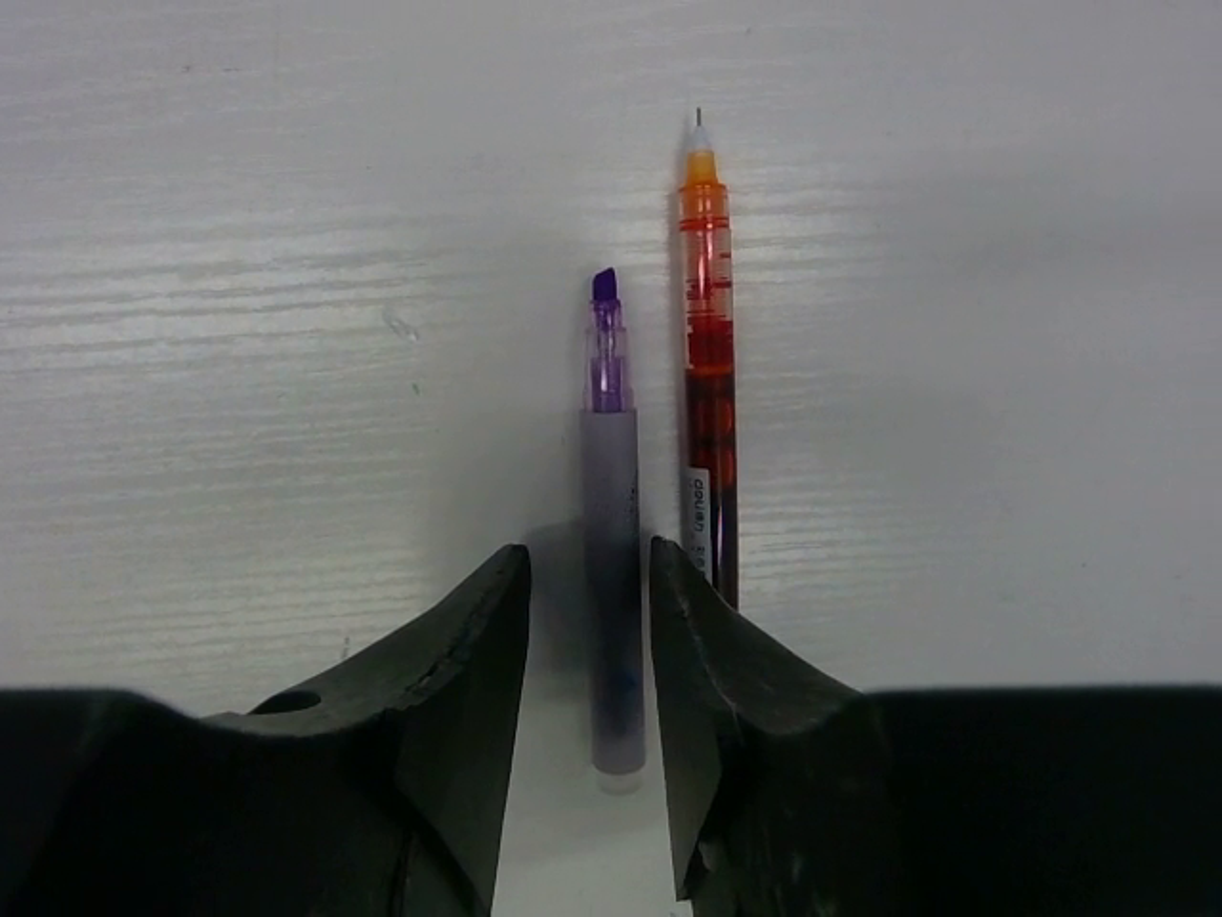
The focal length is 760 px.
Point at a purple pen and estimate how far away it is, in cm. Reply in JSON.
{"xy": [608, 419], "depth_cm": 14.1}
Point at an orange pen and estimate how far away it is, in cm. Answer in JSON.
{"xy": [711, 469], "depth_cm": 14.6}
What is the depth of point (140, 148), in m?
0.130
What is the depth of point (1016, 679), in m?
0.170
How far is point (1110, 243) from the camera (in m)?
0.151
